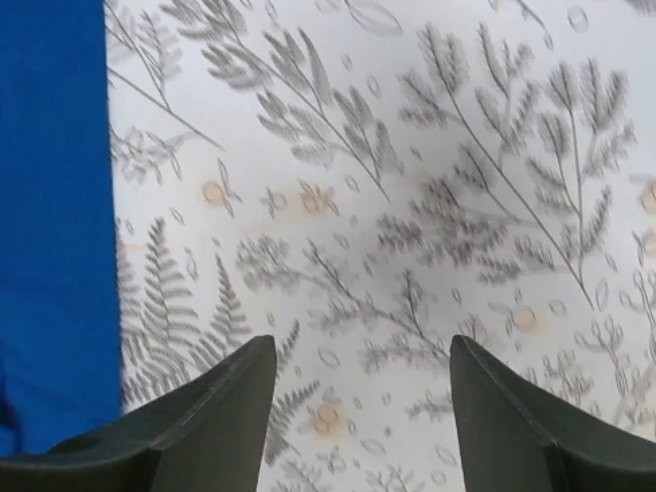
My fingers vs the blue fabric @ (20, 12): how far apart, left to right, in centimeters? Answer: 13.6 centimeters to the left
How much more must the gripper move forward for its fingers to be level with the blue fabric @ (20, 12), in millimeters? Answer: 132 millimeters
